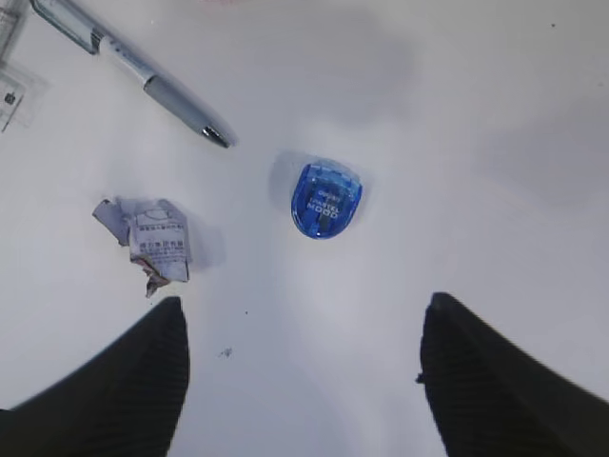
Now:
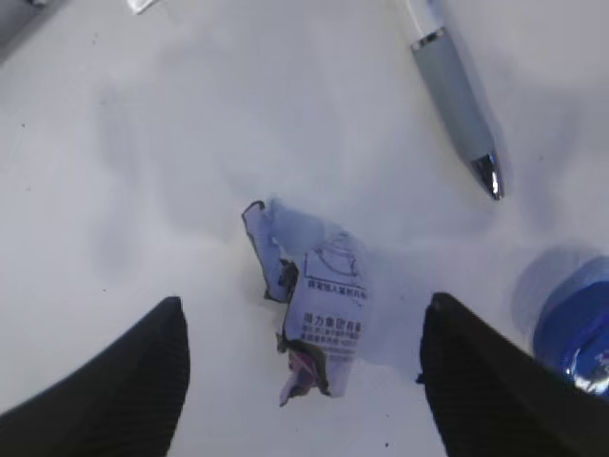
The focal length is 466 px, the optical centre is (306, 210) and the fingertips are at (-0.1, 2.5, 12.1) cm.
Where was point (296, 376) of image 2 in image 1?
[150, 277]
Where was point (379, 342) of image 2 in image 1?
[207, 251]
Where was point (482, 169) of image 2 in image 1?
[210, 135]
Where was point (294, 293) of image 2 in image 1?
[130, 236]
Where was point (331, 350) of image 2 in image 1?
[164, 258]
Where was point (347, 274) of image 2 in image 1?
[165, 218]
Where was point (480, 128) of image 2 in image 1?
[195, 113]
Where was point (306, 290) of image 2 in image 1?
[138, 232]
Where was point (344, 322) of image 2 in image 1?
[168, 242]
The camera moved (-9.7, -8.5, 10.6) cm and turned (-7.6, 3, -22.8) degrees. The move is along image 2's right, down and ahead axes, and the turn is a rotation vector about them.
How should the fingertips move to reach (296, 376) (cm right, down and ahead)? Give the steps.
Match in image 1: (150, 277)
Lens distortion: small
With the camera's turn undone = (150, 277) rotated by (7.6, -3, 22.8) degrees = (121, 146)
Disparity in y = 146 - 376 = -230 px
Pixels from centre = 146 - 210 = -64 px
Depth = (focal length · move down - pixels from centre · move ahead) / disparity = (466 · (-8.5) - (-64) · 10.6) / (-230) = (-3961 - (-678.4)) / (-230) = -3282.6 / (-230) = 14.3 cm
Right of the camera = (x - centre x) · depth / focal length = (296 - 306) · 14.3 / 466 = -0.3 cm
Down from the camera = (y - centre y) · depth / focal length = (376 - 210) · 14.3 / 466 = 5.1 cm
From the fingertips = (right, down, depth) - fingertips = (-0.3, 5.1, 14.3) - (-0.1, 2.5, 12.1) = (-0.2, 2.6, 2.2) cm
Between the fingers? no
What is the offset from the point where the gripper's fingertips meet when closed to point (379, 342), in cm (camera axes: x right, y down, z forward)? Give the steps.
Match in image 1: (207, 251)
Lens distortion: small
With the camera's turn undone = (207, 251) rotated by (7.6, -3, 22.8) degrees = (185, 144)
Disparity in y = 144 - 342 = -198 px
Pixels from centre = 144 - 210 = -66 px
Depth = (focal length · move down - pixels from centre · move ahead) / disparity = (466 · (-8.5) - (-66) · 10.6) / (-198) = (-3961 - (-699.6)) / (-198) = -3261.4 / (-198) = 16.5 cm
Right of the camera = (x - centre x) · depth / focal length = (379 - 306) · 16.5 / 466 = 2.6 cm
Down from the camera = (y - centre y) · depth / focal length = (342 - 210) · 16.5 / 466 = 4.7 cm
From the fingertips = (right, down, depth) - fingertips = (2.6, 4.7, 16.5) - (-0.1, 2.5, 12.1) = (2.7, 2.2, 4.4) cm
Between the fingers? no
